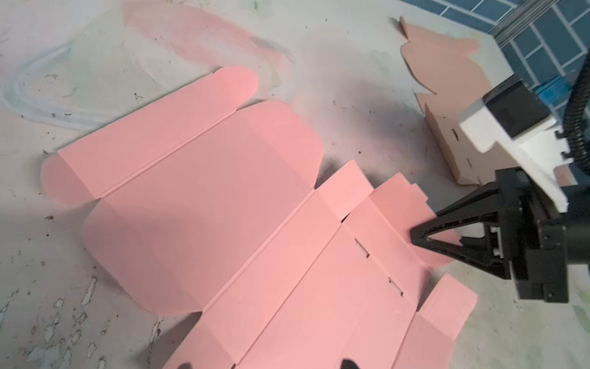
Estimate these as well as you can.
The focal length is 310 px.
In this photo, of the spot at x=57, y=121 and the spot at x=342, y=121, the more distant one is the spot at x=342, y=121.
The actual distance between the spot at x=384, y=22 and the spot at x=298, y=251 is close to 42 cm.
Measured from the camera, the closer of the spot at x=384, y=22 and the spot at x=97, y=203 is the spot at x=97, y=203.
